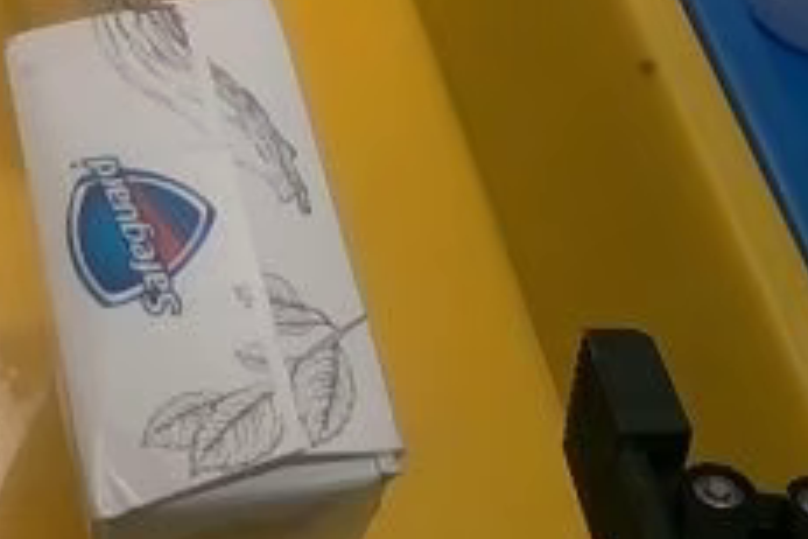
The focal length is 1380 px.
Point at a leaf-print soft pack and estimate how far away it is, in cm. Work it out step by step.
Location: (232, 418)
Endpoints: (61, 360), (360, 300)
Apparent size = √((360 - 61)² + (360 - 300)²) = 305 px
Real size ≈ 3.5 cm
Distance from the camera = focal length × real size / apparent size = 1380 × 3.5 / 305 = 15.8 cm
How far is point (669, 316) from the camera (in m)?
0.239
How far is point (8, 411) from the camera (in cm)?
25.5
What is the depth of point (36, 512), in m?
0.246
